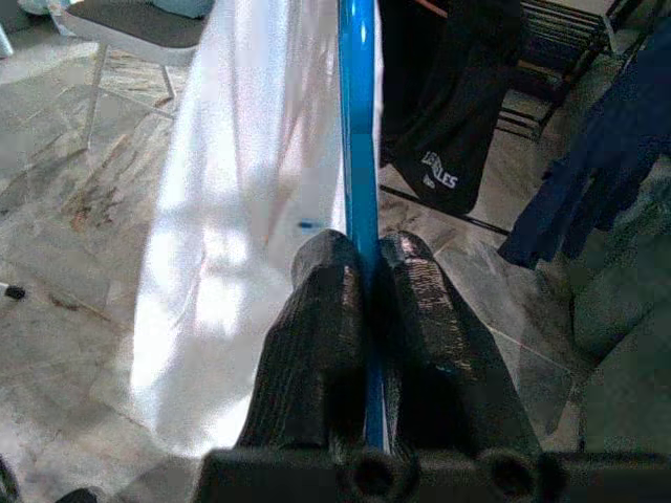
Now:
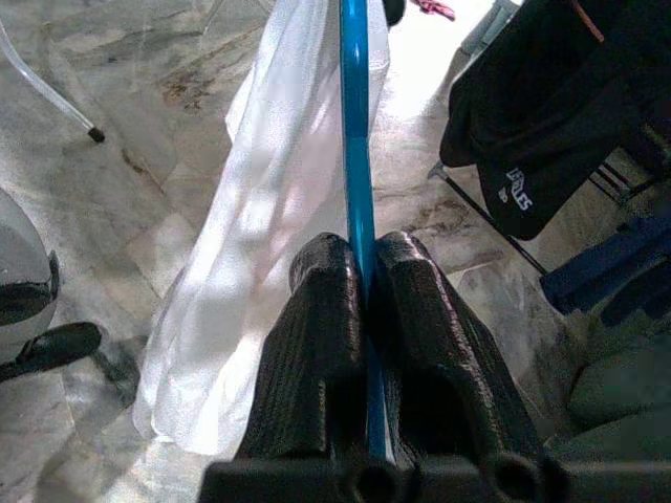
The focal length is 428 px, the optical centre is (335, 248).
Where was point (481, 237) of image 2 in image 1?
[430, 223]
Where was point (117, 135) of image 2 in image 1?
[38, 283]
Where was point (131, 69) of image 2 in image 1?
[28, 212]
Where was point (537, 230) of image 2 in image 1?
[473, 199]
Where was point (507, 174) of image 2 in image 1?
[423, 160]
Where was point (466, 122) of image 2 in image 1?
hidden
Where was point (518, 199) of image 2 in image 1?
[443, 180]
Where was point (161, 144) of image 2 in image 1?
[87, 271]
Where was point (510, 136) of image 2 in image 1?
[408, 129]
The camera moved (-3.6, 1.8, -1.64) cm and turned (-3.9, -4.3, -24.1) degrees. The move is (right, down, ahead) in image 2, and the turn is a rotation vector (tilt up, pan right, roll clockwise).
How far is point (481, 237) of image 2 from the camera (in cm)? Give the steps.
Match in image 1: (430, 223)
Lens distortion: small
Without the rotation = (430, 223) rotated by (3.9, 4.3, 24.1) degrees = (472, 242)
Shift in x = 472 - 481 = -9 px, too small to triangulate
Depth by eye ≈ 121.7 cm
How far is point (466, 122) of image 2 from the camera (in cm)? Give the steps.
Match in image 1: hidden, so can't triangulate
Depth by eye ≈ 82.8 cm
